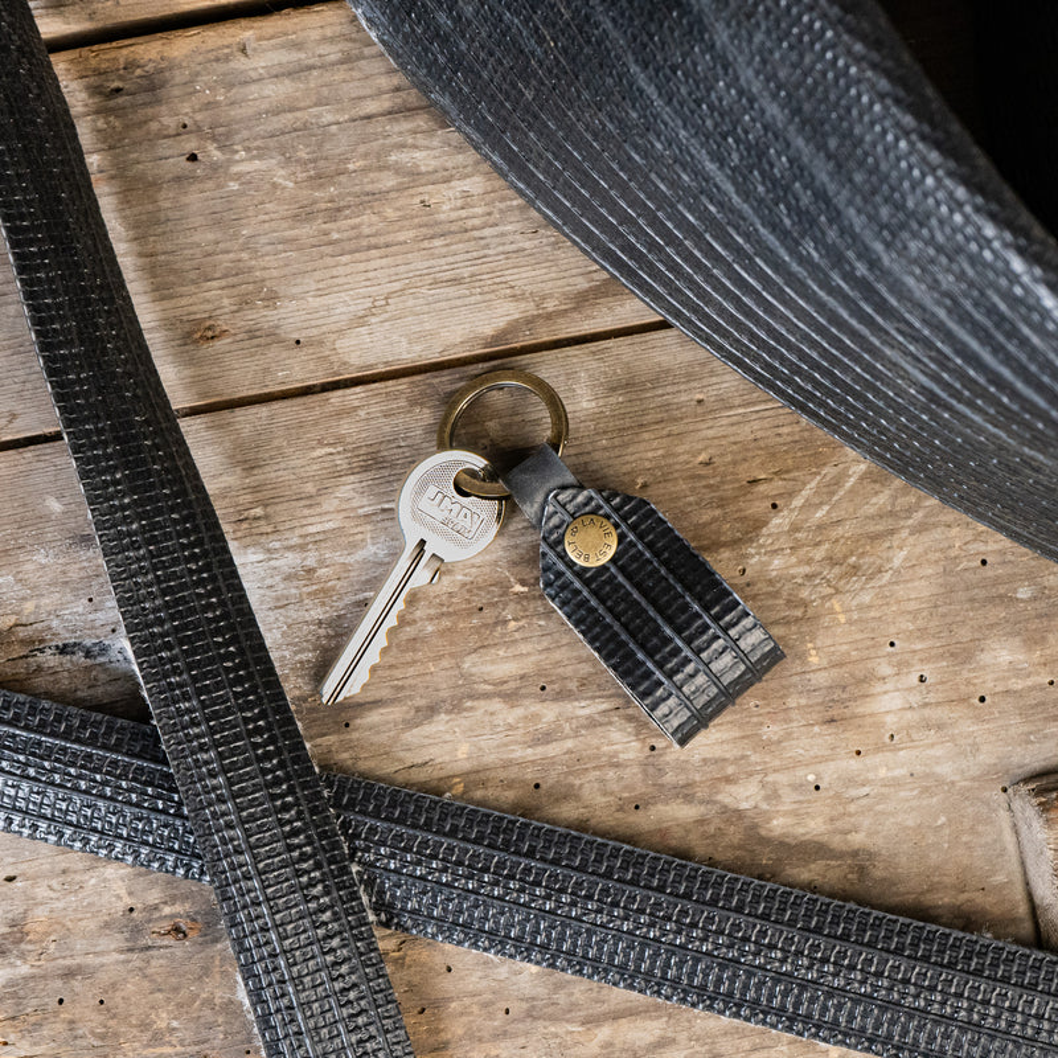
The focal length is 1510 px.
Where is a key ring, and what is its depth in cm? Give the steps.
Position in the image: (471, 396)
Opposite edges: (455, 483), (542, 380)
Apparent span = sqrt((542 - 455)^2 + (483 - 380)^2) = 135 px
Real span: about 2.7 cm
Depth = focal length * real span / apparent span = 1510 * 2.7 / 135 = 30.2 cm
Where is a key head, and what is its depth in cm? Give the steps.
Position in the image: (447, 508)
Opposite edges: (422, 462), (474, 554)
Apparent span = sqrt((474 - 422)^2 + (554 - 462)^2) = 106 px
Real span: about 2.1 cm
Depth = focal length * real span / apparent span = 1510 * 2.1 / 106 = 29.9 cm
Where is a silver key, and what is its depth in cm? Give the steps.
Position in the image: (421, 557)
Opposite edges: (331, 702), (479, 456)
Apparent span = sqrt((479 - 331)^2 + (702 - 456)^2) = 287 px
Real span: about 5.8 cm
Depth = focal length * real span / apparent span = 1510 * 5.8 / 287 = 30.5 cm
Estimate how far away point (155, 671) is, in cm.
29.7
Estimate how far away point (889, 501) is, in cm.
31.6
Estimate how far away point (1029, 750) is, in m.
0.316
